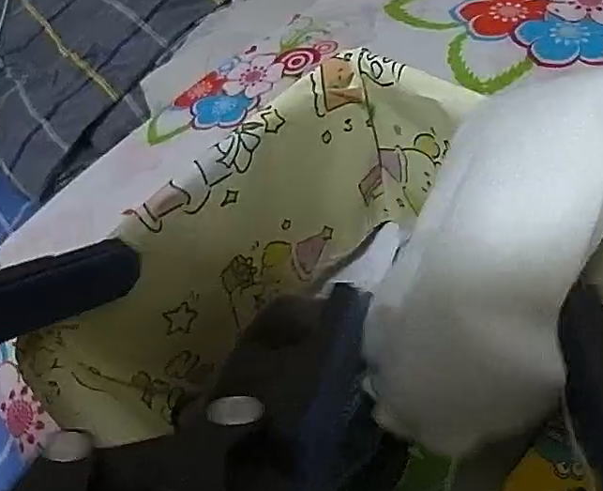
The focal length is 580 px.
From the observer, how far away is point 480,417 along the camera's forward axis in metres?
0.11

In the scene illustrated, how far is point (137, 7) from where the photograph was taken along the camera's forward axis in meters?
0.83

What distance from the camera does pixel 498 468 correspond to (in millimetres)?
189

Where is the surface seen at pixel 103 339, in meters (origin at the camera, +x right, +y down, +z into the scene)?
(-0.065, 0.031, 0.179)

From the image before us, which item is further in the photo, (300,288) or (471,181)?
(300,288)

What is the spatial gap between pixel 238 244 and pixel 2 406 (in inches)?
6.89

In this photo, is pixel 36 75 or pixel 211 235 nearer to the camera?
pixel 211 235

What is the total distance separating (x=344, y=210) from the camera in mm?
237

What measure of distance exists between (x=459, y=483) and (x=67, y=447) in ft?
0.50

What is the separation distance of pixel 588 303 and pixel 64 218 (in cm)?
30.8

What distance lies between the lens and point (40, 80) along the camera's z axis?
0.83m

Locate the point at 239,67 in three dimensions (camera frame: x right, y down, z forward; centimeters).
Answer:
(-4.6, -11.9, 38.3)

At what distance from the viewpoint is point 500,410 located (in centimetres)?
10.9

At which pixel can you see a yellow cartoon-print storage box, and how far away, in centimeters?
(242,225), 20.2 centimeters

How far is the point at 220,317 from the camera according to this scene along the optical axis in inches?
8.35

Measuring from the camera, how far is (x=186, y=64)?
541 mm

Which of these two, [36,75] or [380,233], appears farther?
[36,75]

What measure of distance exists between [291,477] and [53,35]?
957 millimetres
